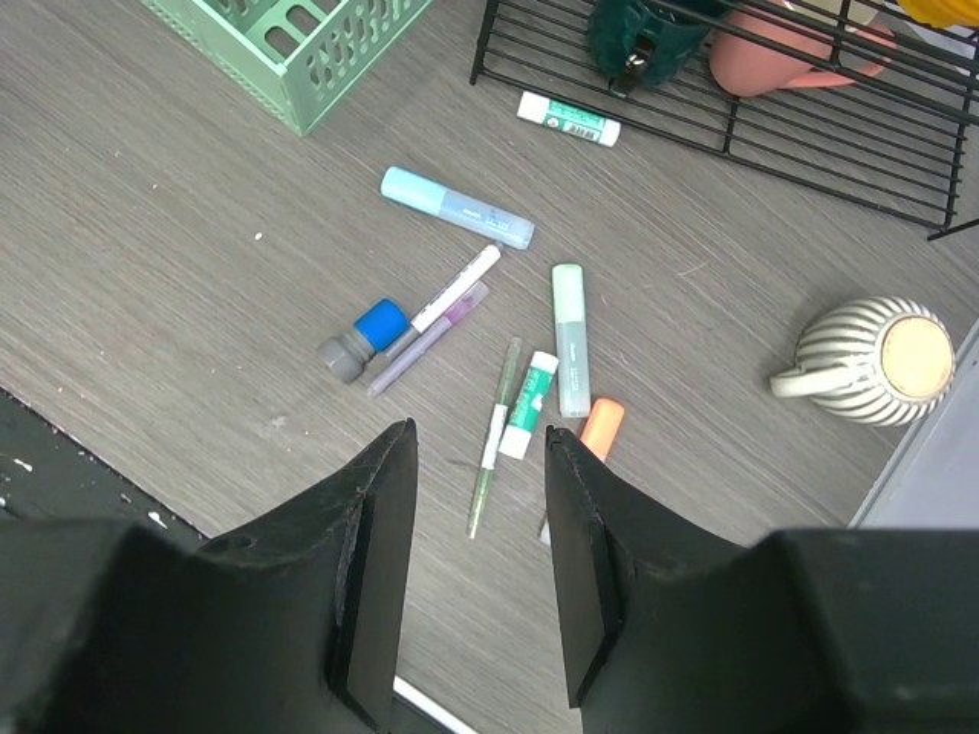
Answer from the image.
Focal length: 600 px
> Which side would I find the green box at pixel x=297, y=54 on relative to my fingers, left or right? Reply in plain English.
To bring the tool in line with the green box, nudge it left.
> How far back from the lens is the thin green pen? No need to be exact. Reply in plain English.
From the viewpoint of this photo, the thin green pen is 453 mm away.
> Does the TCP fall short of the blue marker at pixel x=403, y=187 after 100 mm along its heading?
yes
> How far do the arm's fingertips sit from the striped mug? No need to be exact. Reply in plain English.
Measured from the fingertips, the striped mug is 392 mm away.
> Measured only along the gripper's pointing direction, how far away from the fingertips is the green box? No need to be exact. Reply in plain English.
Measured along the approach axis, the fingertips are short of the green box by 293 mm.
